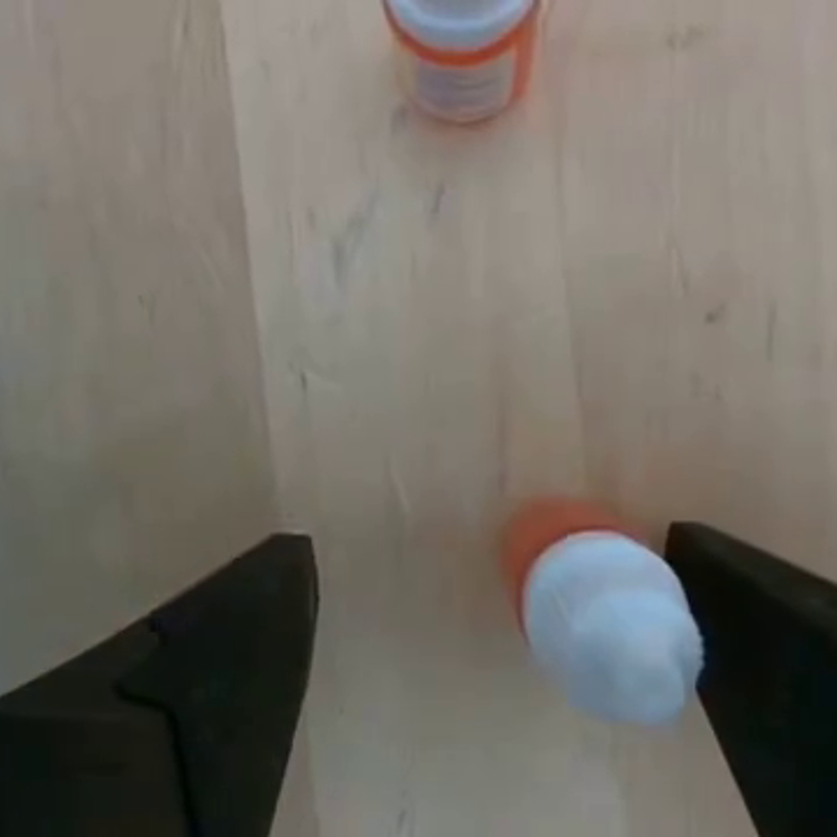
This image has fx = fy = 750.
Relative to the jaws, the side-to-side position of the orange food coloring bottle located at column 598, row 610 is 0.6 centimeters right.
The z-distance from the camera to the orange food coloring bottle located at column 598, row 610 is 7.1 centimeters.
